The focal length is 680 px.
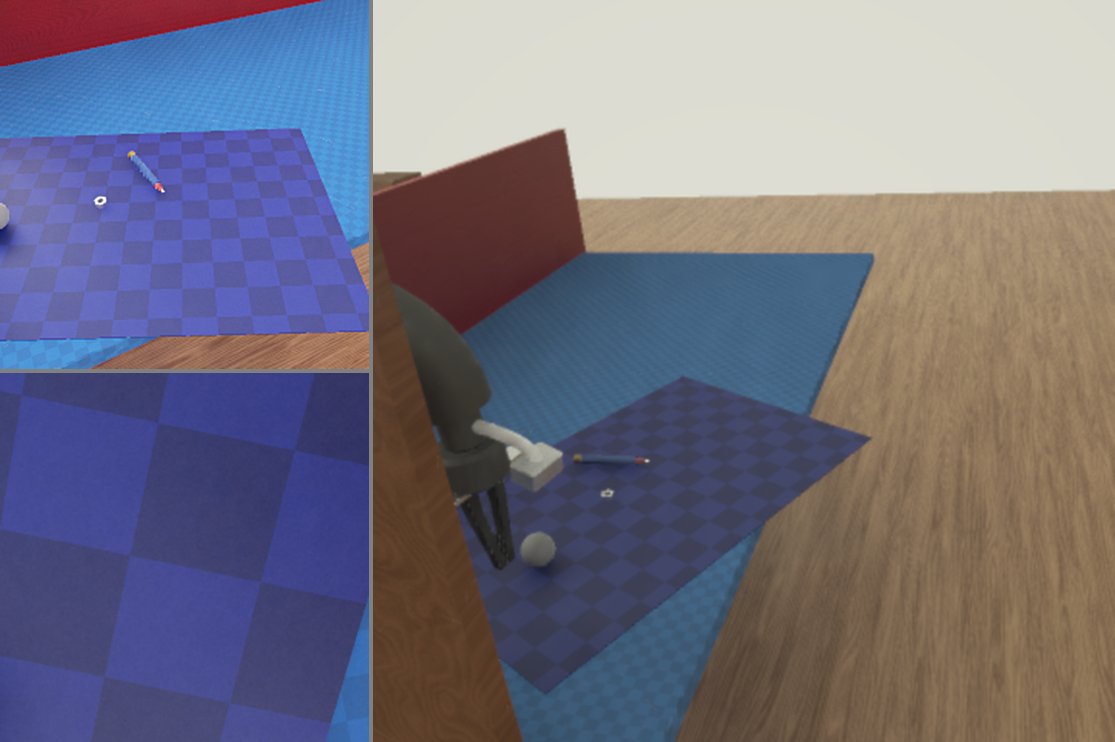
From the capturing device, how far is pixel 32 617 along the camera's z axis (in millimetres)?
211

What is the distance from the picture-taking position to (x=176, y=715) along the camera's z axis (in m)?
0.222

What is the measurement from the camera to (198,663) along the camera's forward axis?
218mm

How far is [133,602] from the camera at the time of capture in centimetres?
21.2

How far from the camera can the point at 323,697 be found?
223 millimetres
